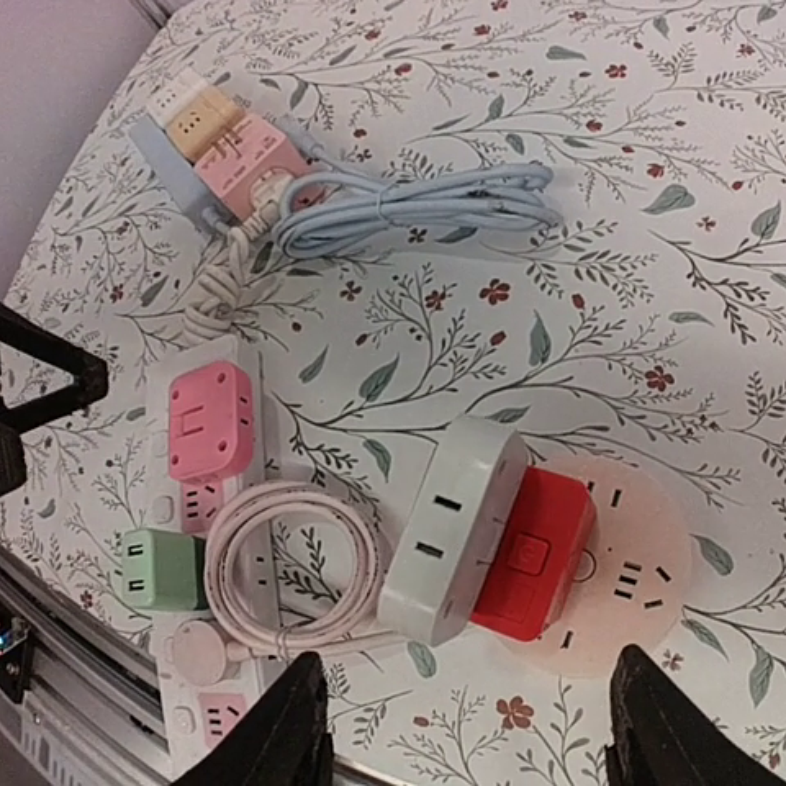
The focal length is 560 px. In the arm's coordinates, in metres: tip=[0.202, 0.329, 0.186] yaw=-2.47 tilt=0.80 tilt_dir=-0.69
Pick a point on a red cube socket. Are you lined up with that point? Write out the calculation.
Red cube socket: at (551, 523)
Going straight down, the gripper lands at: (524, 634)
Error right in the image ≈ 0.011 m
Error up in the image ≈ 0.038 m
Image right, in the arm's axes = (cos(yaw), sin(yaw)) = (cos(-2.47), sin(-2.47)) = (-0.783, -0.622)
Image up, in the arm's axes = (-sin(yaw), cos(yaw)) = (0.622, -0.783)
Move = error right × image right + error up × image up = 0.011 × (-0.783, -0.622) + 0.038 × (0.622, -0.783) = (0.015, -0.037) m
New position = tip + move = (0.202, 0.329) + (0.015, -0.037) = (0.217, 0.292) m
Distance to move = √(0.015² + (-0.037)²) = 0.040 m
Lined up (within 0.02 m)? 0.040 ≥ 0.02, so no
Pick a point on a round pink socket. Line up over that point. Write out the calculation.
Round pink socket: at (634, 572)
Going straight down, the gripper lands at: (524, 634)
Error right in the image ≈ 0.043 m
Error up in the image ≈ 0.018 m
Image right, in the arm's axes = (cos(yaw), sin(yaw)) = (cos(-2.47), sin(-2.47)) = (-0.783, -0.622)
Image up, in the arm's axes = (-sin(yaw), cos(yaw)) = (0.622, -0.783)
Move = error right × image right + error up × image up = 0.043 × (-0.783, -0.622) + 0.018 × (0.622, -0.783) = (-0.022, -0.041) m
New position = tip + move = (0.202, 0.329) + (-0.022, -0.041) = (0.180, 0.288) m
Distance to move = √((-0.022)² + (-0.041)²) = 0.047 m
Already lined up (within 0.02 m)? 0.047 ≥ 0.02, so no
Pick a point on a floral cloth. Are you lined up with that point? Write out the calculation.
Floral cloth: at (765, 192)
Going straight down, the gripper lands at: (524, 634)
Error right in the image ≈ 0.158 m
Error up in the image ≈ 0.227 m
Image right, in the arm's axes = (cos(yaw), sin(yaw)) = (cos(-2.47), sin(-2.47)) = (-0.783, -0.622)
Image up, in the arm's axes = (-sin(yaw), cos(yaw)) = (0.622, -0.783)
Move = error right × image right + error up × image up = 0.158 × (-0.783, -0.622) + 0.227 × (0.622, -0.783) = (0.017, -0.276) m
New position = tip + move = (0.202, 0.329) + (0.017, -0.276) = (0.219, 0.053) m
Distance to move = √(0.017² + (-0.276)²) = 0.277 m
Lined up (within 0.02 m)? 0.277 ≥ 0.02, so no
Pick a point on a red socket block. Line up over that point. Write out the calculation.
Red socket block: at (208, 408)
Going straight down, the gripper lands at: (524, 634)
Error right in the image ≈ -0.172 m
Error up in the image ≈ 0.110 m
Image right, in the arm's axes = (cos(yaw), sin(yaw)) = (cos(-2.47), sin(-2.47)) = (-0.783, -0.622)
Image up, in the arm's axes = (-sin(yaw), cos(yaw)) = (0.622, -0.783)
Move = error right × image right + error up × image up = -0.172 × (-0.783, -0.622) + 0.110 × (0.622, -0.783) = (0.203, 0.021) m
New position = tip + move = (0.202, 0.329) + (0.203, 0.021) = (0.405, 0.350) m
Distance to move = √(0.203² + 0.021²) = 0.204 m
Already lined up (within 0.02 m)? 0.204 ≥ 0.02, so no
